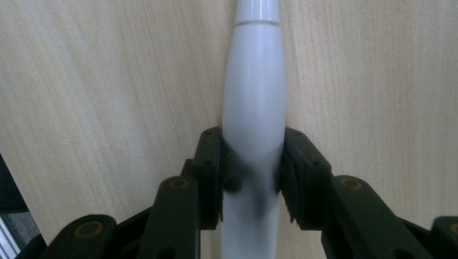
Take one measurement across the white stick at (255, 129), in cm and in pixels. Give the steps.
Real span ≈ 2.3 cm
Opposite edges: (222, 128), (283, 130)
Span in the image = √((283 − 222)² + (130 − 128)²) = 61 px
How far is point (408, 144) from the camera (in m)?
0.12
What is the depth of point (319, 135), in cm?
12.5
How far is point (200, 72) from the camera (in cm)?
11.4
